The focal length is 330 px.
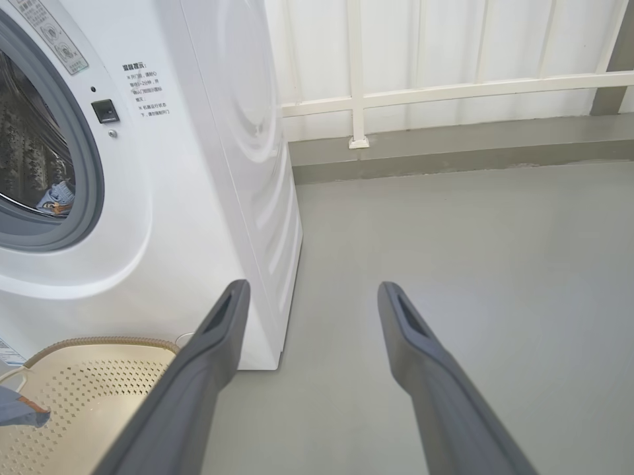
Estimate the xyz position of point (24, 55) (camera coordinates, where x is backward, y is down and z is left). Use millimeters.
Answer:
(-261, -159, 255)

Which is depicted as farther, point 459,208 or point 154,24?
point 459,208

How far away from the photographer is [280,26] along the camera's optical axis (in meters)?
0.778

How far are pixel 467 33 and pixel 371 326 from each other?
76.8 centimetres

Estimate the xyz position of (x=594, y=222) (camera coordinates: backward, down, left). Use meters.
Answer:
(-0.665, -0.030, -0.562)

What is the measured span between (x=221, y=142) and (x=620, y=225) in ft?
2.532

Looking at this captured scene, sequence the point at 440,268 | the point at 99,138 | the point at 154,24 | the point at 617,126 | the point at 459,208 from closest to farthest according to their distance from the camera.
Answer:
the point at 154,24 → the point at 99,138 → the point at 440,268 → the point at 459,208 → the point at 617,126

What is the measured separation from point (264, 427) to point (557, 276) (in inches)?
21.38

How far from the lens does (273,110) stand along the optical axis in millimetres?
517

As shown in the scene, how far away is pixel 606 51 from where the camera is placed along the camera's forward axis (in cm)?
81.5

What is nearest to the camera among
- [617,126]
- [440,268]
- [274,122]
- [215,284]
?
[215,284]

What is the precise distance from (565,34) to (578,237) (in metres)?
0.553

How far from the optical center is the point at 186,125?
267 mm

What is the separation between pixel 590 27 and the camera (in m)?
0.794

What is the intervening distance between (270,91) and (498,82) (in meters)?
0.689

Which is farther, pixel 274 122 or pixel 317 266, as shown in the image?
pixel 317 266

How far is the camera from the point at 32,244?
39.5 centimetres

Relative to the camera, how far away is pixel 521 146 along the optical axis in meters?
0.849

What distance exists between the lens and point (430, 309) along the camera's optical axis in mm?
559

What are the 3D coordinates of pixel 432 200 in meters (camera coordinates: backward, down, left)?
(-0.800, -0.090, -0.281)

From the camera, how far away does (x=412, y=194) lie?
828mm

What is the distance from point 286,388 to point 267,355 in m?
0.063

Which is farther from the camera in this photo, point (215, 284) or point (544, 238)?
point (544, 238)
